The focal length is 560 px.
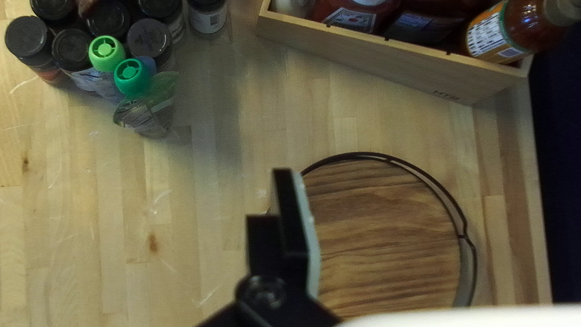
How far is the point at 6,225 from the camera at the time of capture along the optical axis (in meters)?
0.60

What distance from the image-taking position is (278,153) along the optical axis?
2.143 feet

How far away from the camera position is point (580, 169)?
858 mm

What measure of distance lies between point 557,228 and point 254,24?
57.2 centimetres

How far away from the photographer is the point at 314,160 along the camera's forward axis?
0.66m

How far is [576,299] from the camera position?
0.85m

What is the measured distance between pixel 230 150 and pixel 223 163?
0.02 metres

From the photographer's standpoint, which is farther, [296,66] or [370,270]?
[296,66]

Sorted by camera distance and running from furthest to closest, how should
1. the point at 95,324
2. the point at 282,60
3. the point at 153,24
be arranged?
1. the point at 282,60
2. the point at 95,324
3. the point at 153,24

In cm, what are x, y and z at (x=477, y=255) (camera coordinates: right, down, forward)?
(21.6, 10.7, 67.1)

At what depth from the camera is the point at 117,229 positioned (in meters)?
0.62

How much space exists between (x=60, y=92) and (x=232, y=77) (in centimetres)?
20.1

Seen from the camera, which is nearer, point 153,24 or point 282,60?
point 153,24

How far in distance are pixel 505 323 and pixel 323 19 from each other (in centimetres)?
55.4

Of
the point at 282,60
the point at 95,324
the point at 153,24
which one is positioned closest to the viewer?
the point at 153,24

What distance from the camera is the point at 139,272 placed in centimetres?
61.6

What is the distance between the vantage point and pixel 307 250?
0.367 feet

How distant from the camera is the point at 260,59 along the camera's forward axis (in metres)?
0.66

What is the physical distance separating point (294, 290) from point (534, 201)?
2.131ft

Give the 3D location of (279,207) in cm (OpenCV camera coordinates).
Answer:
(-0.3, 1.0, 12.6)

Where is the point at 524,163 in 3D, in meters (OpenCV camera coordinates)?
(0.275, 0.000, 0.692)

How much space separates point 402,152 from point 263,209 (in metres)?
0.18

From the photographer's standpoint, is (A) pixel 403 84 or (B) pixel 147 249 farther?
(A) pixel 403 84
